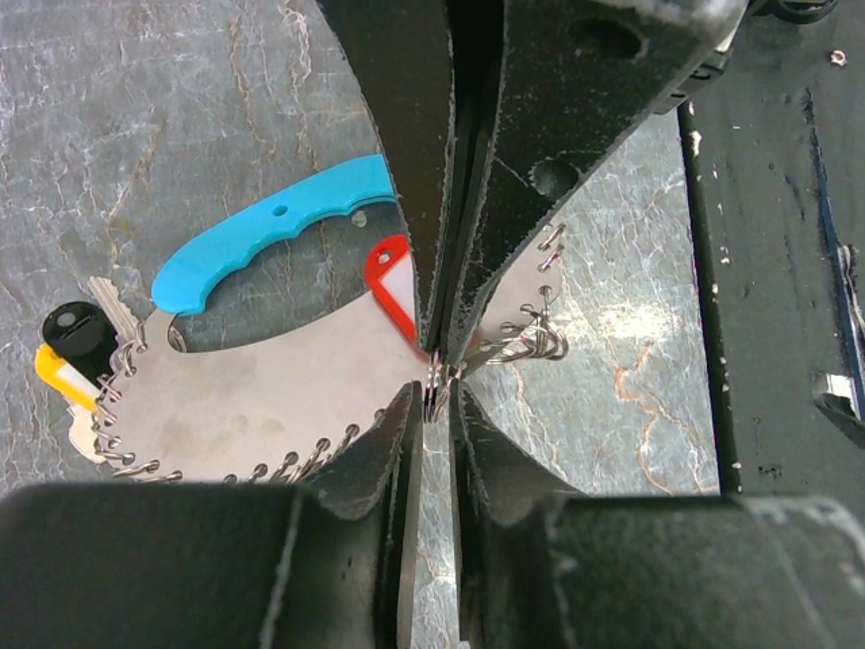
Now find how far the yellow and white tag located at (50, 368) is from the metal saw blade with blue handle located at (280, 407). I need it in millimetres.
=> 98
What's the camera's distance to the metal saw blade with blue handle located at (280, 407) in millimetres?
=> 175
